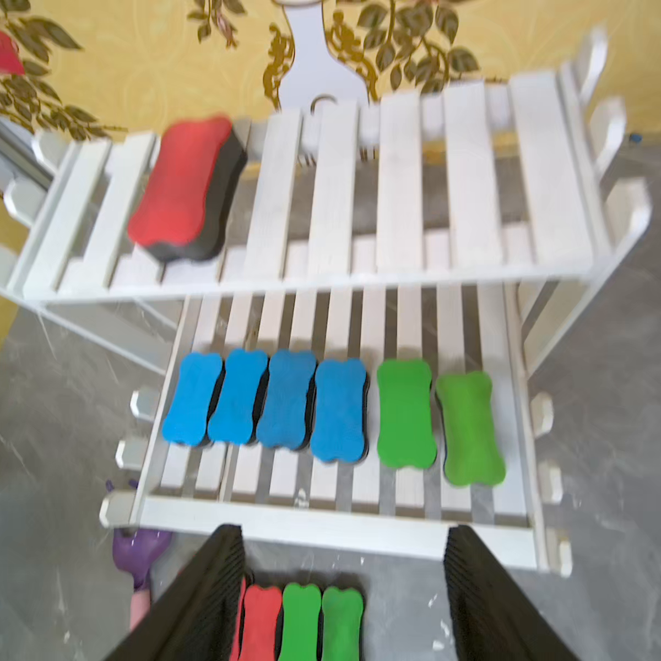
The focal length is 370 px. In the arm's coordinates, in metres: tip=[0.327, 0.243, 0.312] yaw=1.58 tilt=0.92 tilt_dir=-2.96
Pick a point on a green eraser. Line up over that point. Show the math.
Green eraser: at (474, 462)
Where the gripper would land: (393, 529)
Offset right in the picture ≈ 0.054 m
Offset up in the picture ≈ 0.038 m
Picture right, in the arm's axes = (cos(yaw), sin(yaw)) = (cos(1.58), sin(1.58)) = (-0.009, 1.000)
Picture up, in the arm's axes = (-sin(yaw), cos(yaw)) = (-1.000, -0.009)
Move = offset right × picture right + offset up × picture up = 0.054 × (-0.009, 1.000) + 0.038 × (-1.000, -0.009) = (-0.038, 0.054) m
Target = tip + move = (0.327, 0.243) + (-0.038, 0.054) = (0.289, 0.297) m
Distance to move = √((-0.038)² + 0.054²) = 0.066 m
Lined up to begin with (within 0.02 m)? 0.066 ≥ 0.02, so no
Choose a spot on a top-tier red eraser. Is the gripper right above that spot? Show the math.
Top-tier red eraser: at (177, 226)
Where the gripper would land: (393, 529)
Offset right in the picture ≈ -0.076 m
Offset up in the picture ≈ 0.116 m
Picture right, in the arm's axes = (cos(yaw), sin(yaw)) = (cos(1.58), sin(1.58)) = (-0.009, 1.000)
Picture up, in the arm's axes = (-sin(yaw), cos(yaw)) = (-1.000, -0.009)
Move = offset right × picture right + offset up × picture up = -0.076 × (-0.009, 1.000) + 0.116 × (-1.000, -0.009) = (-0.115, -0.077) m
Target = tip + move = (0.327, 0.243) + (-0.115, -0.077) = (0.212, 0.166) m
Distance to move = √((-0.115)² + (-0.077)²) = 0.138 m
Lined up (within 0.02 m)? 0.138 ≥ 0.02, so no
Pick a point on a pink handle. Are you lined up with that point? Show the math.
Pink handle: at (140, 600)
Where the gripper would land: (393, 529)
Offset right in the picture ≈ -0.275 m
Offset up in the picture ≈ -0.067 m
Picture right, in the arm's axes = (cos(yaw), sin(yaw)) = (cos(1.58), sin(1.58)) = (-0.009, 1.000)
Picture up, in the arm's axes = (-sin(yaw), cos(yaw)) = (-1.000, -0.009)
Move = offset right × picture right + offset up × picture up = -0.275 × (-0.009, 1.000) + (-0.067) × (-1.000, -0.009) = (0.069, -0.274) m
Target = tip + move = (0.327, 0.243) + (0.069, -0.274) = (0.396, -0.031) m
Distance to move = √(0.069² + (-0.274)²) = 0.283 m
Lined up (within 0.02 m)? 0.283 ≥ 0.02, so no
